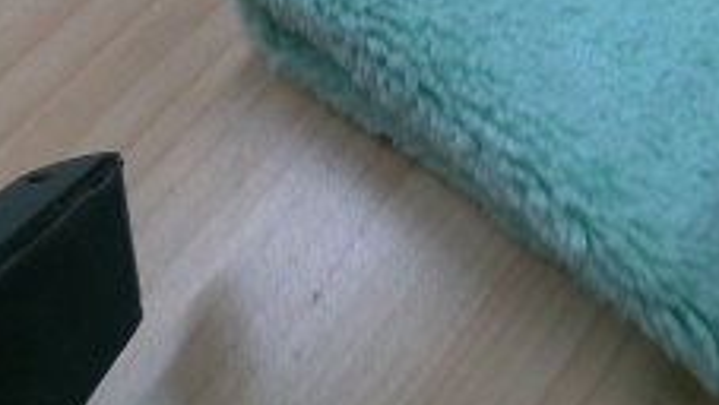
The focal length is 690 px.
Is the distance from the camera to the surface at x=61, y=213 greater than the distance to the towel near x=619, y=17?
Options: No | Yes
No
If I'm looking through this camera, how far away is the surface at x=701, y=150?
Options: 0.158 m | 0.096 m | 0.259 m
0.096 m
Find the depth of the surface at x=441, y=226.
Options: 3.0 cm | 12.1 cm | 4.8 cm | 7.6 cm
12.1 cm
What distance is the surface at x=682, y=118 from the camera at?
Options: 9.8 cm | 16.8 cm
9.8 cm
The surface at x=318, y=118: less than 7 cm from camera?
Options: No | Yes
No
